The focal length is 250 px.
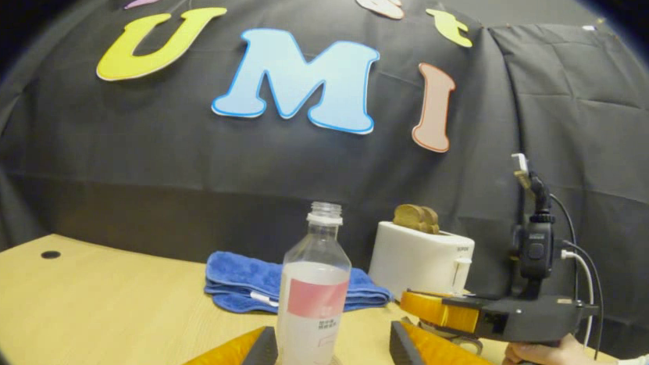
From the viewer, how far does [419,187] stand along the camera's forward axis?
0.645 m

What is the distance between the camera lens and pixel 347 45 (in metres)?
0.608

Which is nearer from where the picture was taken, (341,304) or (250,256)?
(341,304)

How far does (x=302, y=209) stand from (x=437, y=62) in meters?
0.717

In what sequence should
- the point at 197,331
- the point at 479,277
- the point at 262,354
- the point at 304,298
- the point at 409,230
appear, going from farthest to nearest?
the point at 479,277
the point at 409,230
the point at 197,331
the point at 304,298
the point at 262,354

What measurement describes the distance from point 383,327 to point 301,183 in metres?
0.373

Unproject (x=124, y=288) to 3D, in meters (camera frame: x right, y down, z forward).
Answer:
(-0.364, 0.195, 0.301)

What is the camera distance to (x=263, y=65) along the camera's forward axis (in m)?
0.535

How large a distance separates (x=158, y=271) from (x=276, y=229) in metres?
0.291

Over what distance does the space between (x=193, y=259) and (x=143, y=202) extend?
0.635 ft

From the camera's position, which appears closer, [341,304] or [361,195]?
[341,304]

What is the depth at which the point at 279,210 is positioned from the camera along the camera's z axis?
536mm

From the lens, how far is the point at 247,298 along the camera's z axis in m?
0.364

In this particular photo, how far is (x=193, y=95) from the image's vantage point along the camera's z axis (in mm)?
487

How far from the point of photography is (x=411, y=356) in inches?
3.29

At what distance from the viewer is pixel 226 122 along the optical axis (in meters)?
0.505

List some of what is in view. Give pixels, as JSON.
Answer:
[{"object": "water bottle", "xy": [312, 302]}]

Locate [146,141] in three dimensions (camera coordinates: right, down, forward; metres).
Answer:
(-0.395, -0.123, 0.452)
